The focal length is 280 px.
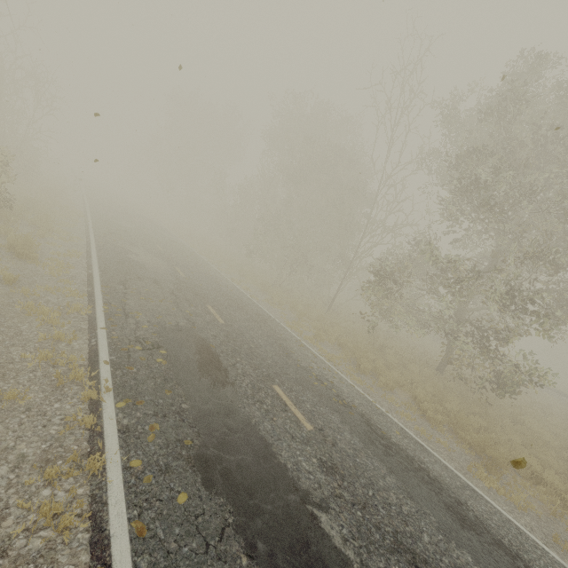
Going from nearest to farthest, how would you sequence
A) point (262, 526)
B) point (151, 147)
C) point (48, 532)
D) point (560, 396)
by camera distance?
point (48, 532) < point (262, 526) < point (560, 396) < point (151, 147)

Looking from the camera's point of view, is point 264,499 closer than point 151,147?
Yes

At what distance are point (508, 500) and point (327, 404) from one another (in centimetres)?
487

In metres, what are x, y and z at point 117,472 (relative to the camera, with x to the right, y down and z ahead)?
(-2.14, 2.43, 3.65)

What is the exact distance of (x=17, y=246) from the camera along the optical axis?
30.5ft

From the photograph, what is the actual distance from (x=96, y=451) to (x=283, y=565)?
2803 mm

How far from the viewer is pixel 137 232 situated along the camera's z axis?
20.2m

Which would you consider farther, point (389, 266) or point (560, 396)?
point (560, 396)

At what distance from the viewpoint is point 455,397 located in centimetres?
1266

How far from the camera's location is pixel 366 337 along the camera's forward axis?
16844 mm

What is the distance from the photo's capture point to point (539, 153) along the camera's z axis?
1173 cm

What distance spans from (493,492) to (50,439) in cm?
941

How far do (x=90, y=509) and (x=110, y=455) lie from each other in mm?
666

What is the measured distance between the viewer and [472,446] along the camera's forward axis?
8586mm

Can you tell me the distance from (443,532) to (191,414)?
4668 mm

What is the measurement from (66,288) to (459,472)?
11.6 metres

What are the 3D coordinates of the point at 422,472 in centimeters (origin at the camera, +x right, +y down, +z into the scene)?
(301, 409, 616)

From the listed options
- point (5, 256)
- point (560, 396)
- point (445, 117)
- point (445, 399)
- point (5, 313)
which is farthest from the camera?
point (560, 396)

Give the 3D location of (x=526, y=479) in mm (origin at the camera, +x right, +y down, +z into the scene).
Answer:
(7225, 5825, 8453)

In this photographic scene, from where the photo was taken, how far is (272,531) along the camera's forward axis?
3.63m

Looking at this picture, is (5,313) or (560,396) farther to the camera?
(560,396)

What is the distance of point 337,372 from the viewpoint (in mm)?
10023

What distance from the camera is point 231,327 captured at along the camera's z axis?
9680 mm
